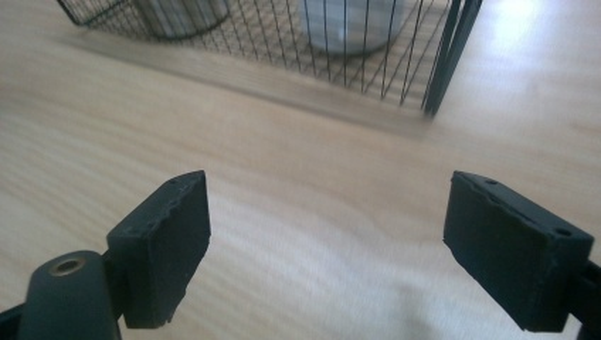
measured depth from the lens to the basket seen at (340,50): 24.0 cm
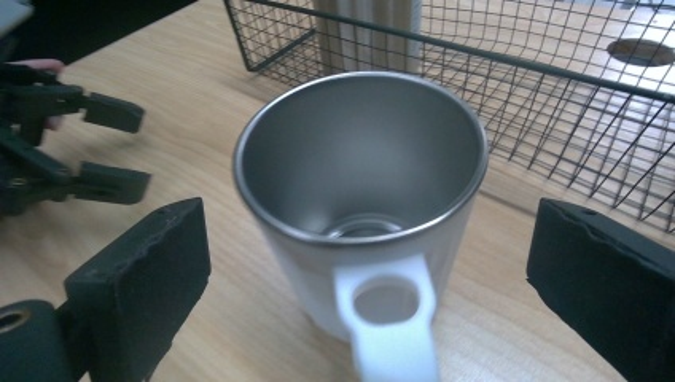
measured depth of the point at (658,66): 29.0 cm
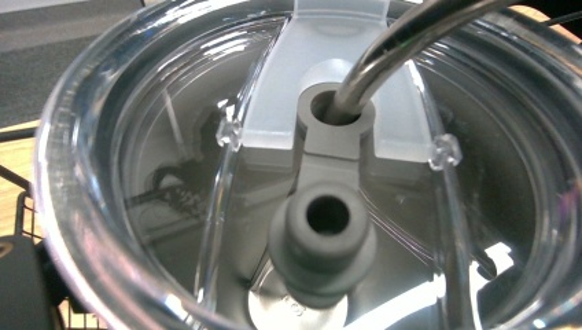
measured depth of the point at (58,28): 129.6 cm
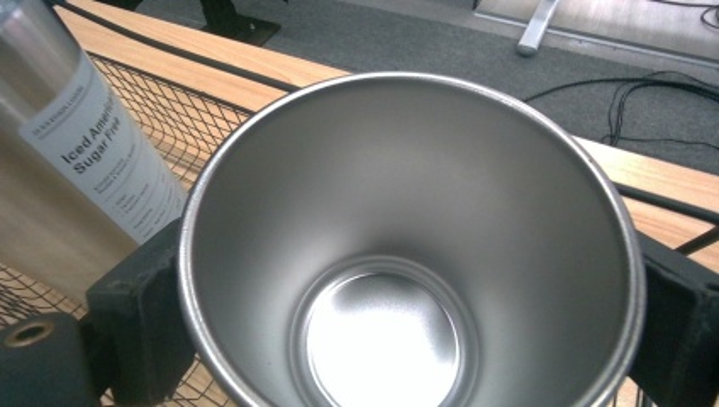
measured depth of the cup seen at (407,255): 11.4 cm
